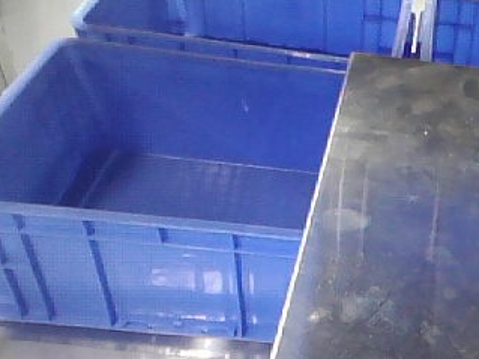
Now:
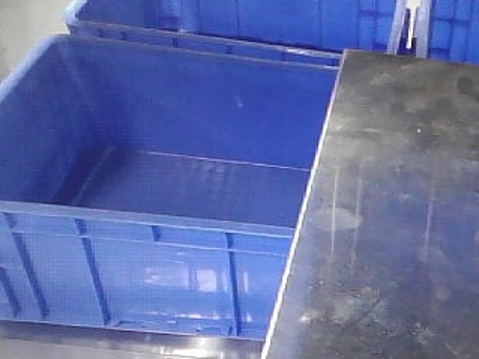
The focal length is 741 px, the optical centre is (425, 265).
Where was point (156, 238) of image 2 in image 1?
[163, 239]
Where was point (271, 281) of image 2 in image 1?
[276, 282]
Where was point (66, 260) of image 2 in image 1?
[74, 261]
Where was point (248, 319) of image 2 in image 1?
[253, 320]
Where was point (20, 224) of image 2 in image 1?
[28, 226]
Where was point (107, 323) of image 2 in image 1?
[113, 324]
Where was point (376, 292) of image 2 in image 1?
[384, 291]
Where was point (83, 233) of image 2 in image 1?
[90, 235]
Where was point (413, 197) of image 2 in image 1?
[419, 198]
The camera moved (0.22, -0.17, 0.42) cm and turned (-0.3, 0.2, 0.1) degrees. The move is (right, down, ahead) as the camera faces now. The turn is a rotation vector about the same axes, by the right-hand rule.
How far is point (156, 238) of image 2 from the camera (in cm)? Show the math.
Same point in image 1: (163, 239)
Lens distortion: small
Corrected for the turn = (163, 239) rotated by (0.3, -0.2, -0.1) degrees = (160, 236)
Parallax in x = 160 − 156 = 4 px, too small to triangulate
Estimated depth ≈ 71.7 cm
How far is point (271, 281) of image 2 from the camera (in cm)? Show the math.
Same point in image 1: (276, 282)
Lens distortion: small
Corrected for the turn = (276, 282) rotated by (0.3, -0.2, -0.1) degrees = (273, 278)
Parallax in y = 278 − 281 = -3 px, too small to triangulate
Estimated depth ≈ 76.6 cm
